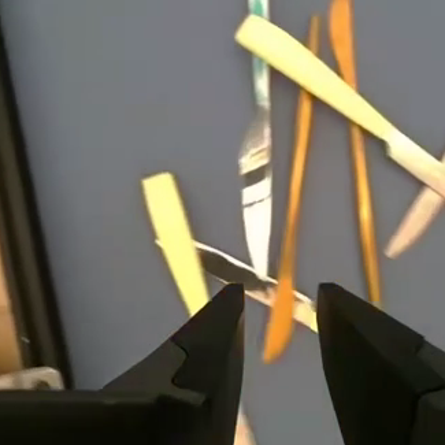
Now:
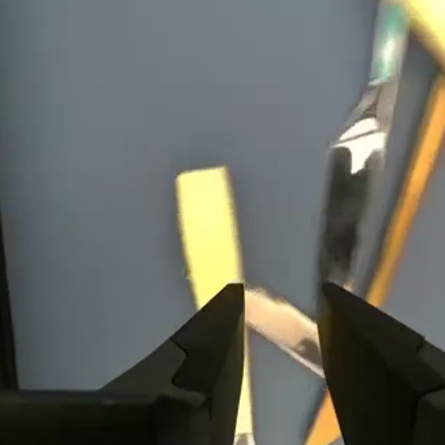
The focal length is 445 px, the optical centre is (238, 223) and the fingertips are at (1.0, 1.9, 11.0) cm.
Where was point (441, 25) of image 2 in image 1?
[290, 67]
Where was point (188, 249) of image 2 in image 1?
[154, 225]
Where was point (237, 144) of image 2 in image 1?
[177, 157]
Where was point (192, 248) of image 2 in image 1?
[158, 226]
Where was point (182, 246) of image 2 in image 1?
[151, 224]
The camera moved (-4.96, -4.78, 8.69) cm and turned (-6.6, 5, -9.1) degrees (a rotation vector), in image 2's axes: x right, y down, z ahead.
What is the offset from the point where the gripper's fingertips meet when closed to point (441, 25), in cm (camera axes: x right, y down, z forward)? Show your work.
Same point in image 1: (290, 67)
Lens distortion: small
Without the rotation = (290, 67) rotated by (6.6, -5, 9.1) degrees = (282, 16)
Parallax in x = 282 − 441 = -159 px
Pixels from centre = 282 − 238 = 44 px
Depth = (focal length × move right − pixels from centre × move ahead) / parallax = (445 × (-4.96) − 44 × 8.69) / (-159) = (-2207.2 − 382.36) / (-159) = -2589.56 / (-159) = 16.3 cm
Right of the camera ≈ 7.5 cm
Down from the camera ≈ -7.4 cm
From the fingertips = (right, down, depth) − fingertips = (7.5, -7.4, 16.3) − (1.0, 1.9, 11.0) = (6.5, -9.3, 5.3) cm
Between the fingers? no
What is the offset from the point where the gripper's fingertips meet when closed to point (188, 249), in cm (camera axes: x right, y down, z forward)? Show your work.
Same point in image 1: (154, 225)
Lens distortion: small
Without the rotation = (154, 225) rotated by (6.6, -5, 9.1) degrees = (117, 156)
Parallax in y = 156 − 249 = -93 px
Pixels from centre = 156 − 223 = -67 px
Depth = (focal length × move down − pixels from centre × move ahead) / parallax = (445 × (-4.78) − (-67) × 8.69) / (-93) = (-2127.1 − (-582.23)) / (-93) = -1544.87 / (-93) = 16.6 cm
Right of the camera = (x − centre x) × depth / focal length = (188 − 238) × 16.6 / 445 = -1.9 cm
Down from the camera = (y − centre y) × depth / focal length = (249 − 223) × 16.6 / 445 = 1.0 cm
From the fingertips = (right, down, depth) − fingertips = (-1.9, 1.0, 16.6) − (1.0, 1.9, 11.0) = (-2.9, -0.9, 5.6) cm
Between the fingers? no
